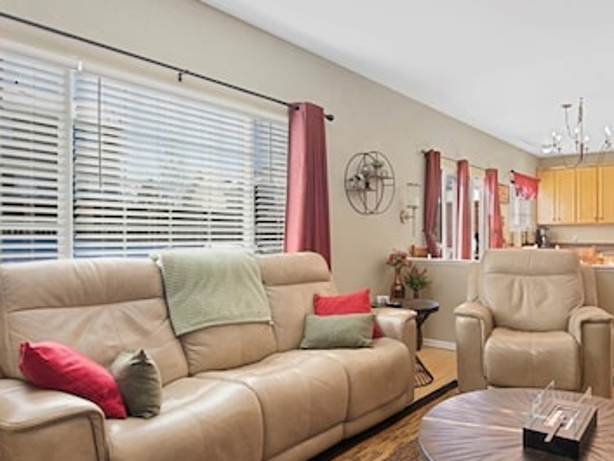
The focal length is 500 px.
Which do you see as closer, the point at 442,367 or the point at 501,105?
the point at 442,367

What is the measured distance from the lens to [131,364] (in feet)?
7.29

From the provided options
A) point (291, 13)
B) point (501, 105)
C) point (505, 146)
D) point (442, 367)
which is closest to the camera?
point (291, 13)

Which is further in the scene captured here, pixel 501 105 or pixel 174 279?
pixel 501 105

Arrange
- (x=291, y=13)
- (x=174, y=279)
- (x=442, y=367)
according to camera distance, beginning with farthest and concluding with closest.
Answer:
(x=442, y=367) > (x=291, y=13) > (x=174, y=279)

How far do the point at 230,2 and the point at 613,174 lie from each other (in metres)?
7.28

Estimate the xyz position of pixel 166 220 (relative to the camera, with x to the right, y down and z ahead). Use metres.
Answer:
(-0.87, -0.07, 3.42)

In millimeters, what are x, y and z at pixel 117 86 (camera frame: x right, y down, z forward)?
(-1081, -855, 3149)

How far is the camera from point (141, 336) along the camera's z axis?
268 cm

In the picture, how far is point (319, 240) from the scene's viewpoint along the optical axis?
4054 millimetres

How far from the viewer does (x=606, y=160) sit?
26.2 ft

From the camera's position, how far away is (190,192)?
3.55m

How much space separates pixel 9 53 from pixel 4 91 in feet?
0.65

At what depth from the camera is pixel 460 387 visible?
3294 mm

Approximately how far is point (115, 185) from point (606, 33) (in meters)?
3.55

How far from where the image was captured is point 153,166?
3333 millimetres

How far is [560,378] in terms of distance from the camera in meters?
2.91

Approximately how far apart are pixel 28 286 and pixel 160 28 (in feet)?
5.74

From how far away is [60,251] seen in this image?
295cm

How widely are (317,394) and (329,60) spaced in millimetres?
2969

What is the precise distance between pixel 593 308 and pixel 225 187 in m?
2.77

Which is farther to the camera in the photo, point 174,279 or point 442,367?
point 442,367

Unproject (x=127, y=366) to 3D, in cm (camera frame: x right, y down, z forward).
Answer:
(-71, 55, 222)
